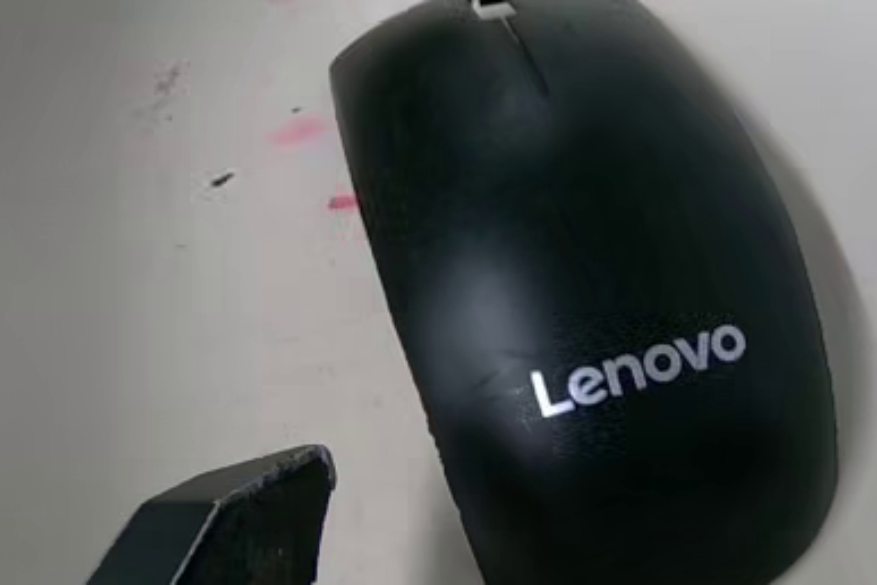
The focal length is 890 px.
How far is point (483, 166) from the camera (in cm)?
11.3
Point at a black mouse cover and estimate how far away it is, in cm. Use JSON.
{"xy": [590, 264], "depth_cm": 10.6}
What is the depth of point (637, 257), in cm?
10.6
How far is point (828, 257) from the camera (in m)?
0.132
